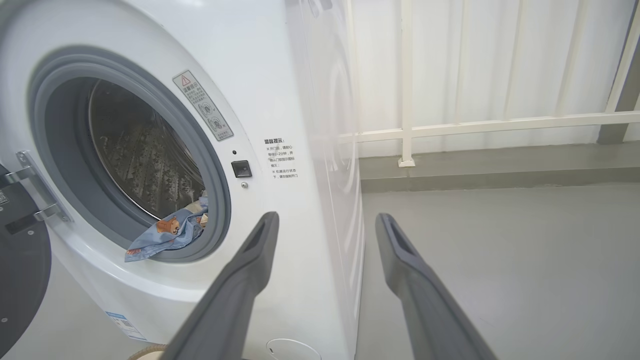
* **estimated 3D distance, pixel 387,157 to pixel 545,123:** 23.5 inches
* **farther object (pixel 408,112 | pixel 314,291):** pixel 408,112
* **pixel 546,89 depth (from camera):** 34.1 inches
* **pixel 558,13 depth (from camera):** 29.5 inches
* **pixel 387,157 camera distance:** 44.2 inches
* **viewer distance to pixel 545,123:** 34.5 inches
